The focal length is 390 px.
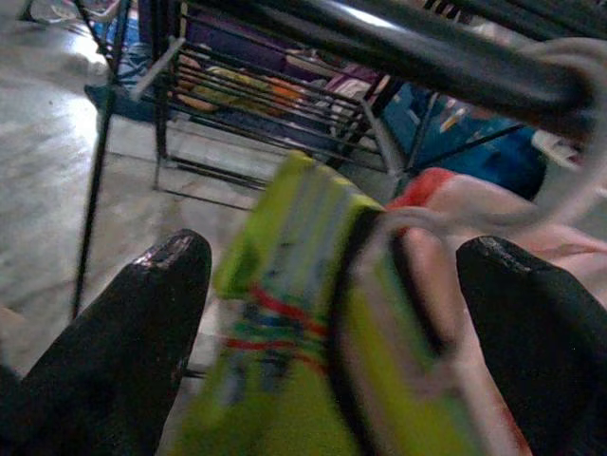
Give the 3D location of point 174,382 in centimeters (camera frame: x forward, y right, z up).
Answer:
(8.0, -2.7, -3.3)

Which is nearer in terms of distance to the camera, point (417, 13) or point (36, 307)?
point (417, 13)

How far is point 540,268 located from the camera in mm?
75

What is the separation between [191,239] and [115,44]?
1.976ft

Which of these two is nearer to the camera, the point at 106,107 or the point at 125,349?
the point at 125,349

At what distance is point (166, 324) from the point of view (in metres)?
0.07

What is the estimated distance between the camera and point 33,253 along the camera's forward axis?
37.95 inches

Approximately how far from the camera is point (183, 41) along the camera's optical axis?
2.657ft

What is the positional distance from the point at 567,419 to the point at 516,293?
0.076ft

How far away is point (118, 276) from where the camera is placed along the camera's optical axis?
0.240 feet

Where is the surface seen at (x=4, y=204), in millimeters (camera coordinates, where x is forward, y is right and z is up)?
(1041, -823, 49)

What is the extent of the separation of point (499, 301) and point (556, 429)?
0.03m

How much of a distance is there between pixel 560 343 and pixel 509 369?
18 mm

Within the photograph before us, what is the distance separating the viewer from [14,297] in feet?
2.86

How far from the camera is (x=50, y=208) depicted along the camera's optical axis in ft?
3.58

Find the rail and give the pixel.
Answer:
(408,48)

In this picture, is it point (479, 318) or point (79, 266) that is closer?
point (479, 318)

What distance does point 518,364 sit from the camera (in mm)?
77
